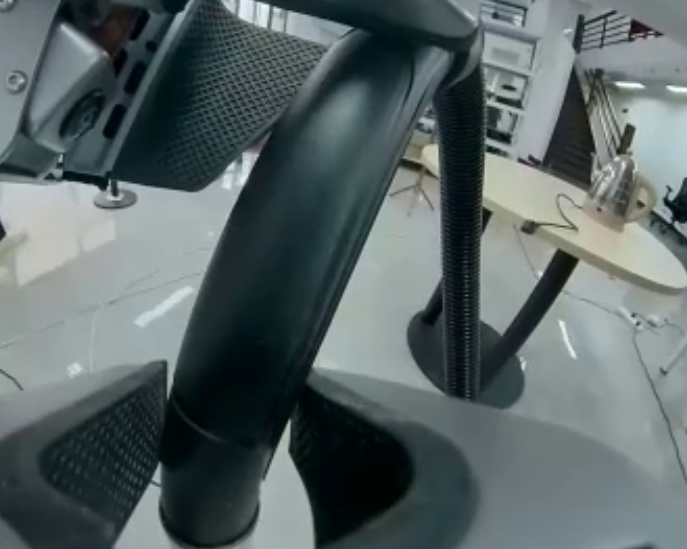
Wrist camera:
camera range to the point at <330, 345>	1.27 m
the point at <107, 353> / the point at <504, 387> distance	1.53 m
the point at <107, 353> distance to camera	0.86 m
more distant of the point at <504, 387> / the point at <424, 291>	the point at <424, 291>
